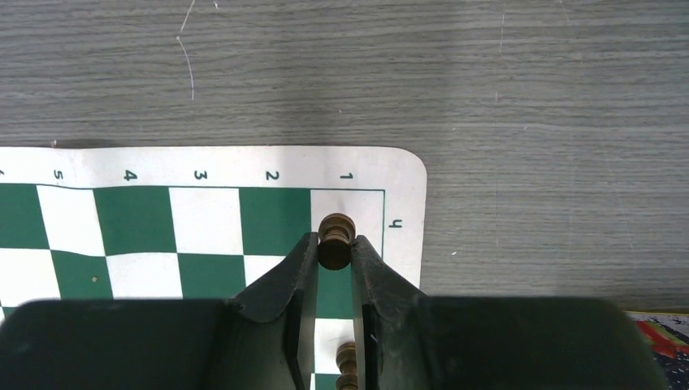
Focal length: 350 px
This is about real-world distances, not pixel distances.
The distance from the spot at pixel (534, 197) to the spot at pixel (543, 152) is 23 mm.
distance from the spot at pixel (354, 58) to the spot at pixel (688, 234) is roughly 190 mm
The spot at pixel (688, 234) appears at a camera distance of 177 mm.
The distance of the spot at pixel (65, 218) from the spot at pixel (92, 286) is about 41 mm.
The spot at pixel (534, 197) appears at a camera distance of 175 mm.
